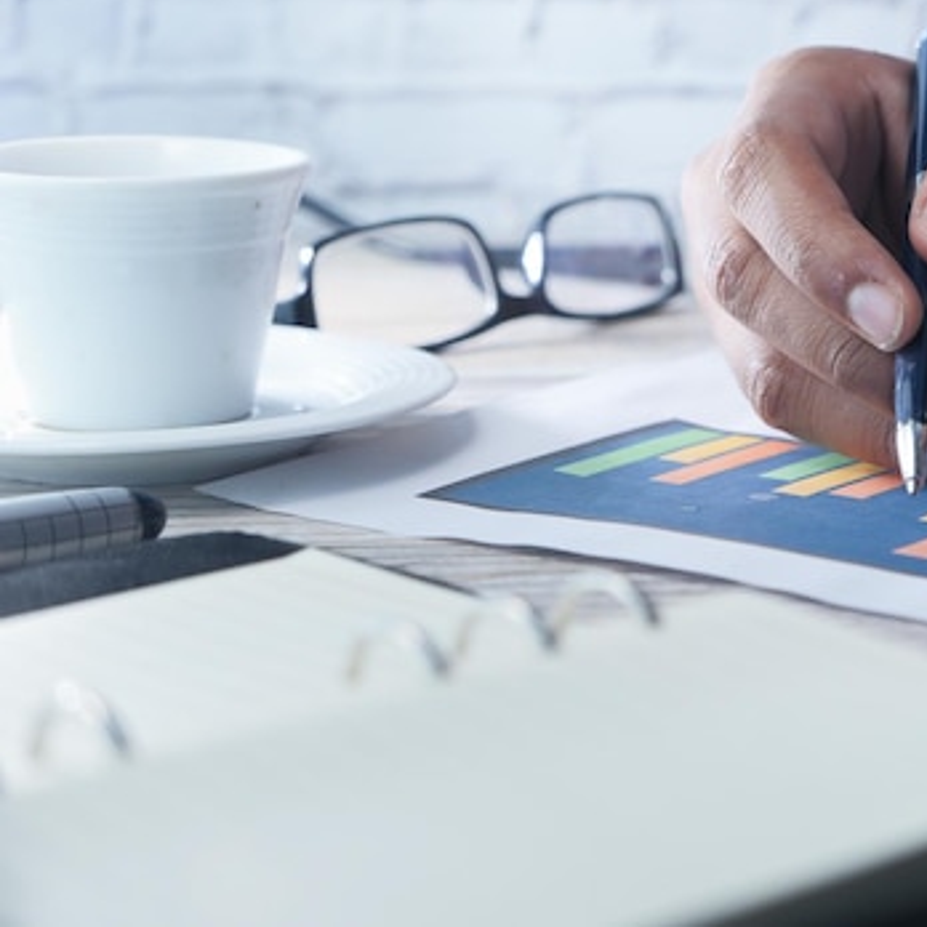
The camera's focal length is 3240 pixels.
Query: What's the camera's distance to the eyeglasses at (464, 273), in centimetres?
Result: Depth: 114.5 centimetres.
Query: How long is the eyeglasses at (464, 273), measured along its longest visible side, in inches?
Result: 5.8 inches, roughly.
